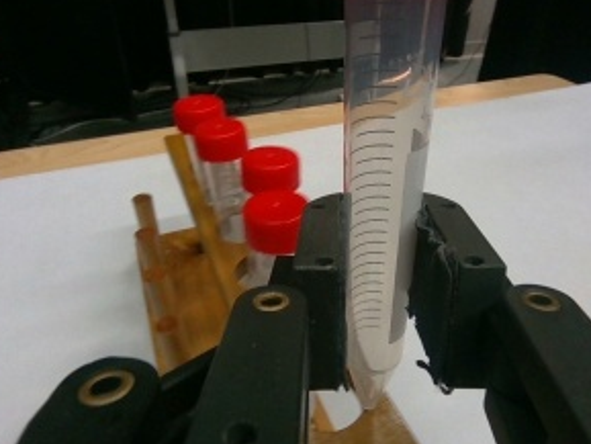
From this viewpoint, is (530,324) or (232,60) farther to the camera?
(232,60)

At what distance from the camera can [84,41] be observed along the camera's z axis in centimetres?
156.1

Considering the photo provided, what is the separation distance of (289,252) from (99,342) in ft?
0.58

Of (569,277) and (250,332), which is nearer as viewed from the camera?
(250,332)

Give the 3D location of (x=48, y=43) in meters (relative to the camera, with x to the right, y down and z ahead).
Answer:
(-0.880, -0.638, 1.665)

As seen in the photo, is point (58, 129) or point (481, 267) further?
point (58, 129)

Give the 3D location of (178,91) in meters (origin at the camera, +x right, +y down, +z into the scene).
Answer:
(-0.428, -0.488, 1.695)

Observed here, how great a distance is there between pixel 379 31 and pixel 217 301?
8.35 inches

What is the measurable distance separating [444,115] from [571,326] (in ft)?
1.60

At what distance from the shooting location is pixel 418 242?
8.9 centimetres

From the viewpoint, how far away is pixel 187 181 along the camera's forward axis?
0.766 ft

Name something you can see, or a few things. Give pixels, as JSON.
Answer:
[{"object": "wooden rack", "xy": [174, 279]}]

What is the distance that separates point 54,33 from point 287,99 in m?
0.94

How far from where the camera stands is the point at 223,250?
0.19 meters

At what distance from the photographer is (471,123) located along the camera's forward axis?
0.49 metres

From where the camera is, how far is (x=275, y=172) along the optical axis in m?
0.15

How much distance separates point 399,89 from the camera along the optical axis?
0.234 feet

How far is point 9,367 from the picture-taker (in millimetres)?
247
